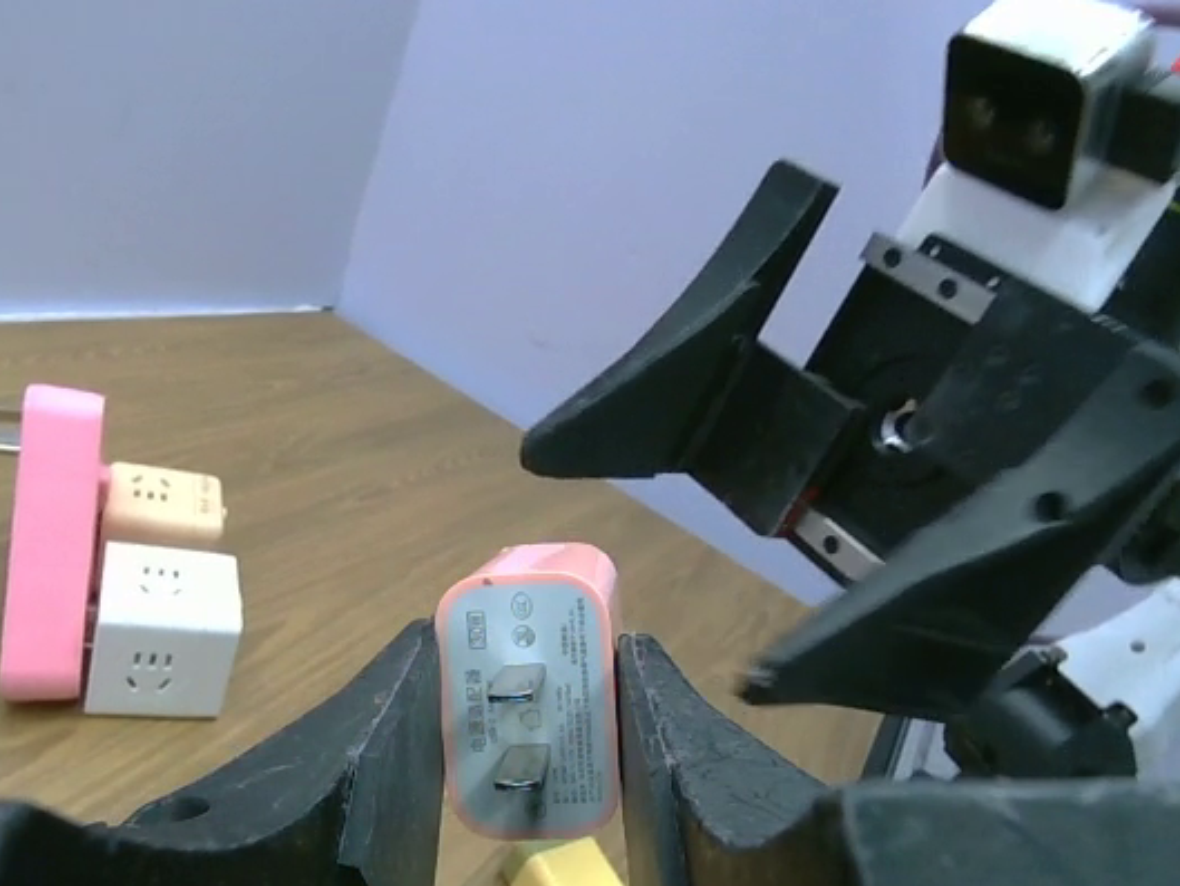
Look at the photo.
In the real world, the longest dimension of the pink plastic power strip is about 13.3 cm.
The depth of the pink plastic power strip is 36.7 cm.
In this image, the depth of the white adapter @ x=170, y=603 is roughly 38.6 cm.
